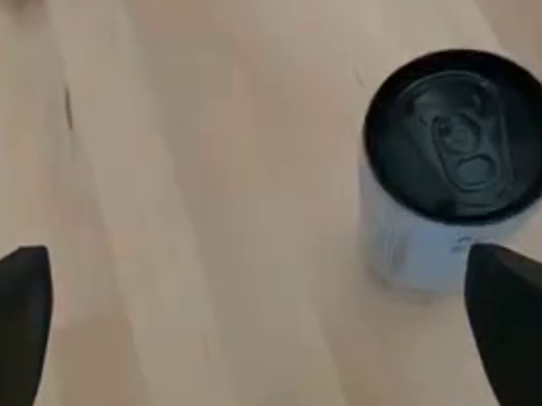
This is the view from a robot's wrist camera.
<question>depth from camera for the spot at pixel column 394, row 95
(Unit: centimetres) Just the number.</question>
<answer>20.4</answer>
<question>How far from the camera would you say the can at column 462, row 163 is in centimetres? Just the number.</question>
<answer>19.5</answer>
<question>What distance separates the spot at pixel column 155, row 334 from the camera in centimetres? Just the number.</question>
<answer>34.7</answer>
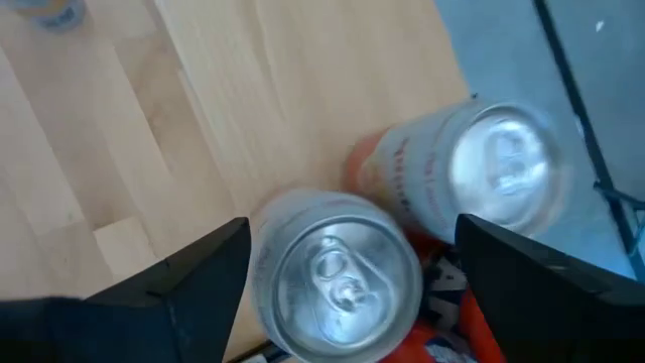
<question>depth from camera for the spot at pixel column 469, row 179
(Unit: centimetres) Just the number.</question>
<answer>12.3</answer>
<question>How far from the camera would you say the spot at pixel column 565, row 227 is in centimetres? Just the number.</question>
<answer>147.2</answer>
<question>What distance separates the spot at pixel column 523, row 129 from the camera in centimetres? Just the number.</question>
<answer>13.0</answer>
